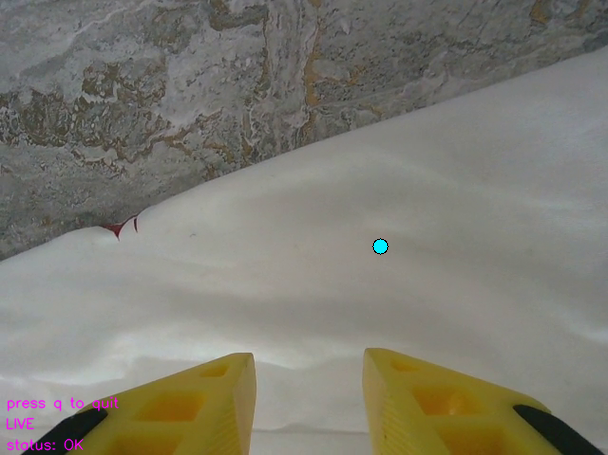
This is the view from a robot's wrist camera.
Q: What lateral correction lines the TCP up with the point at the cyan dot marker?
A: From here, 2.6 centimeters to the right.
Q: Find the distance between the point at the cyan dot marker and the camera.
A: Approximately 13.1 centimeters.
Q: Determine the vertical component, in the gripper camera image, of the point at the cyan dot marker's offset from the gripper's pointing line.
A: Moving 1.0 centimeters up aligns it.
